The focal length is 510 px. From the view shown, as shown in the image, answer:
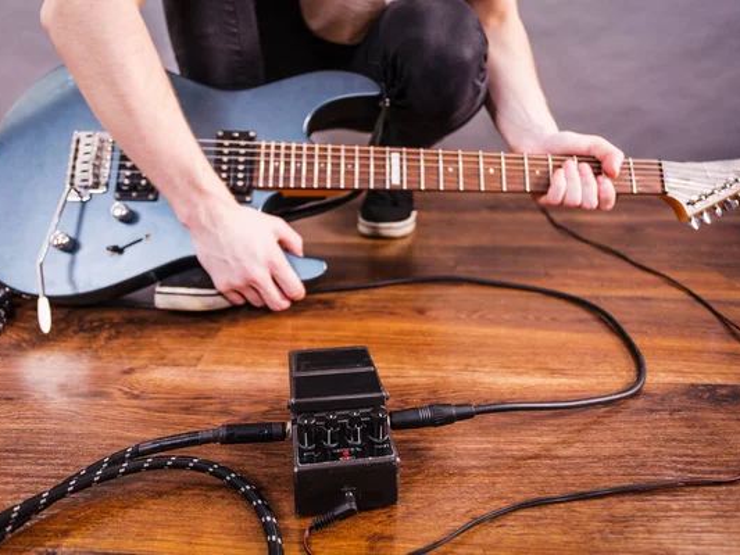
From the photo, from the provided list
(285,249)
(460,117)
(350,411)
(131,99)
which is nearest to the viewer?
(350,411)

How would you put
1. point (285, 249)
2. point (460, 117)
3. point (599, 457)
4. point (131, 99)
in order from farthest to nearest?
point (460, 117)
point (285, 249)
point (131, 99)
point (599, 457)

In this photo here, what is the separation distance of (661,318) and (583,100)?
812 mm

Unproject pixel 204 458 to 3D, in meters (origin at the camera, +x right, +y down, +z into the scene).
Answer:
(-0.18, 0.20, 0.56)

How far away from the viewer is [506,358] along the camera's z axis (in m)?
0.76

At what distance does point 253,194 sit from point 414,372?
399mm

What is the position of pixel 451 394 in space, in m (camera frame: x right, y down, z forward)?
(0.11, 0.16, 0.68)

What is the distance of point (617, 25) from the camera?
4.45 feet

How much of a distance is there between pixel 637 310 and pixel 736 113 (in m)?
0.93

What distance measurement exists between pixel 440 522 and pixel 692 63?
4.76ft

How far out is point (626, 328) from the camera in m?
0.84

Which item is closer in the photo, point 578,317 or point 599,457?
point 599,457

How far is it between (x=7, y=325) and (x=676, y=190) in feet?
3.87

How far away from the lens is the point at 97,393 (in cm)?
68

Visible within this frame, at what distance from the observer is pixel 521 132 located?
3.40ft

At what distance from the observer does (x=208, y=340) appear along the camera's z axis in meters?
0.80

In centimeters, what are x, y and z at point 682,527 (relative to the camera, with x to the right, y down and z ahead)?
(31, 25, 50)

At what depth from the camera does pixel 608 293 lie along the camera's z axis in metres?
0.95

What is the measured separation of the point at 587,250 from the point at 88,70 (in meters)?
1.00

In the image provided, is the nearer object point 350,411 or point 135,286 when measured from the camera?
point 350,411

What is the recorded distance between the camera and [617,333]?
824 mm

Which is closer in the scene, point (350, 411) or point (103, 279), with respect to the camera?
point (350, 411)

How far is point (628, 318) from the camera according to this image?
869 mm
